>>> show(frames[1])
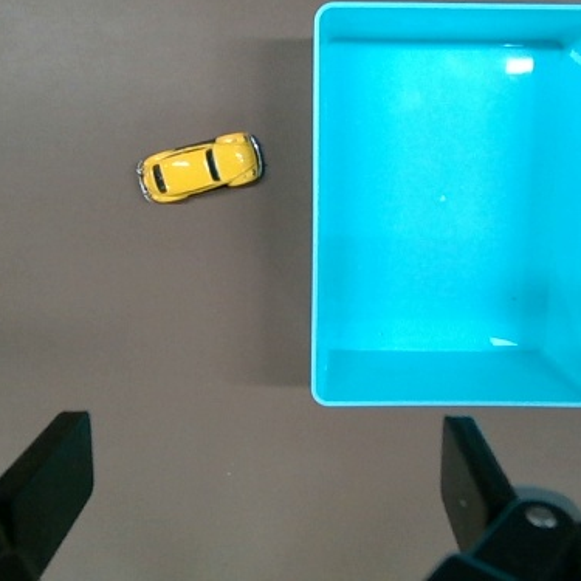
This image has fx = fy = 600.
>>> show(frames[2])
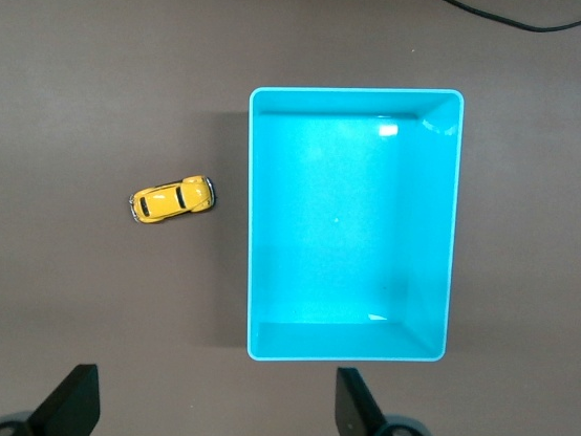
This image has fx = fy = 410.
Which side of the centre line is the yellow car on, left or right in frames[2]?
Left.
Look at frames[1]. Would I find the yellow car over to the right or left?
Left.
